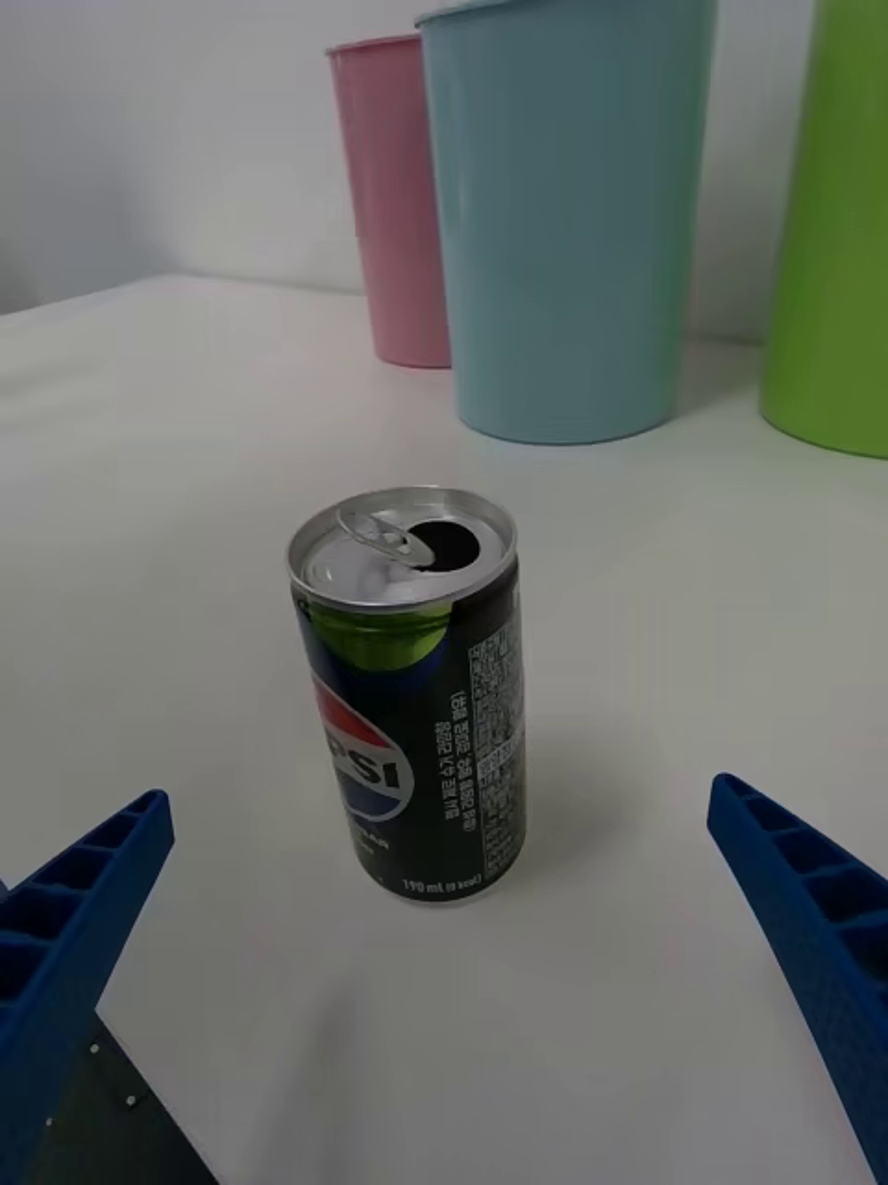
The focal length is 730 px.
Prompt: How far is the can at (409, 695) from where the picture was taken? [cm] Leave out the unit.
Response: 15

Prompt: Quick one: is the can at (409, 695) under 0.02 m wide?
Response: No.

